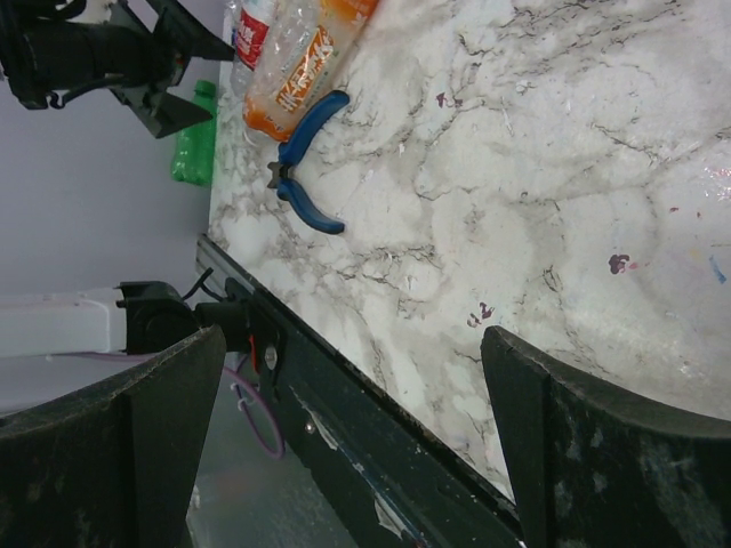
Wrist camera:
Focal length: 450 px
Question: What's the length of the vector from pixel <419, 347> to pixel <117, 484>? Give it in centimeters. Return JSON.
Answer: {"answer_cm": 23.3}

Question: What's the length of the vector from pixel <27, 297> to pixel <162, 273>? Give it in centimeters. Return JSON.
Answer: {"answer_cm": 34.2}

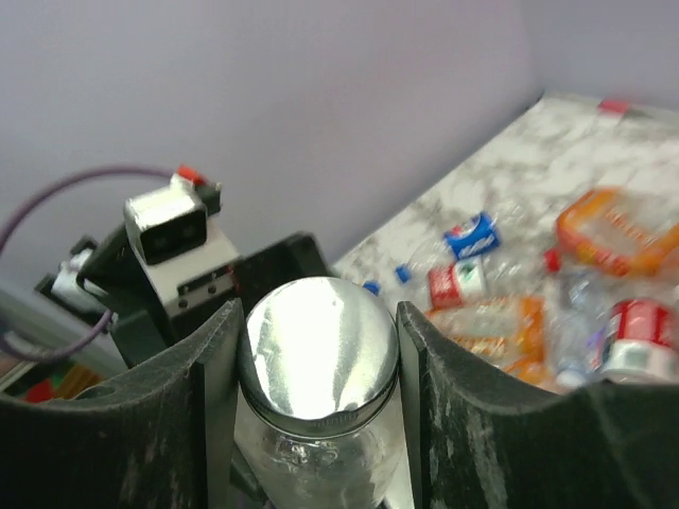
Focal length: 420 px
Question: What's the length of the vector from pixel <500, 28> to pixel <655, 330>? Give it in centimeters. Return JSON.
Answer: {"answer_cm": 64.8}

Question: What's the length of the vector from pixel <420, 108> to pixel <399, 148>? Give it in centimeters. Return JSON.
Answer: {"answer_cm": 8.7}

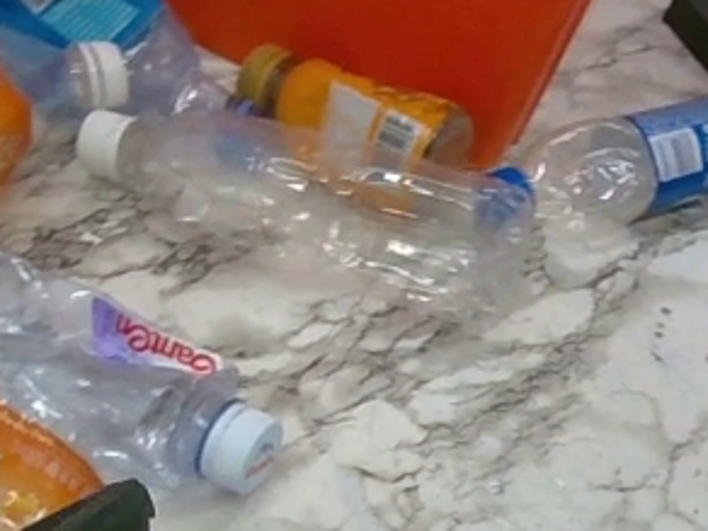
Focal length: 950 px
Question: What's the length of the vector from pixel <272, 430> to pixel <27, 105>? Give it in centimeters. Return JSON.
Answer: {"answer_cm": 18.0}

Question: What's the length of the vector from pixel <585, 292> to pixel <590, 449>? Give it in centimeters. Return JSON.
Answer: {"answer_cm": 10.2}

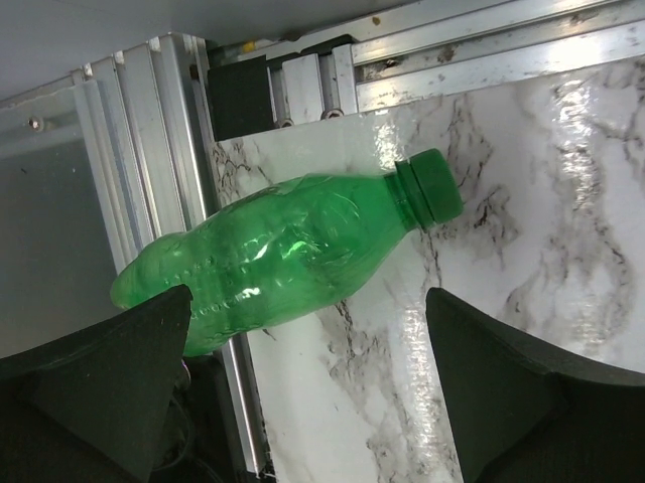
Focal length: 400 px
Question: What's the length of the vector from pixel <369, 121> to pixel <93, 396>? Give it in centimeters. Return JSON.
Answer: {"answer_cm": 15.0}

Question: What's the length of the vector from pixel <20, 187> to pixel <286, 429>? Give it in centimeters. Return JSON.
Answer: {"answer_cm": 26.9}

